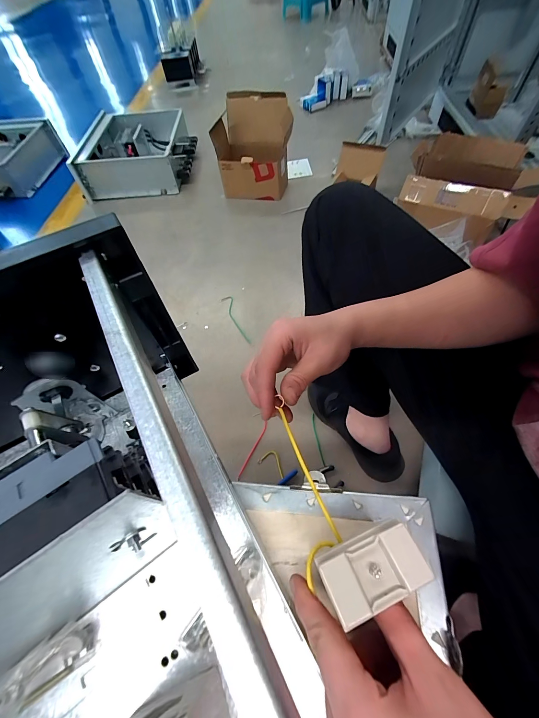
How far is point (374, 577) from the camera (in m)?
0.16
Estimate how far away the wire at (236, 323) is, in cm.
99.9
